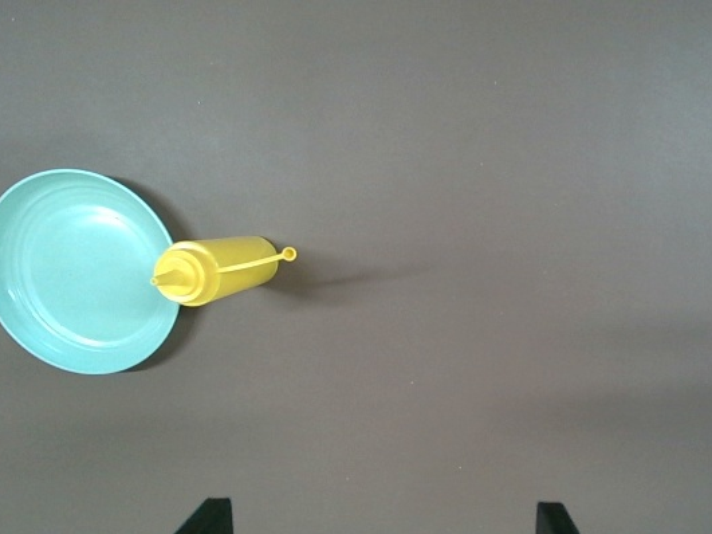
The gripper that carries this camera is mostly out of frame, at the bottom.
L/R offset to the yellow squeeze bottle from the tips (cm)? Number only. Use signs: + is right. -14.7
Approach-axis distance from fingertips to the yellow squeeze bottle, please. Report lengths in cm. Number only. 21.8
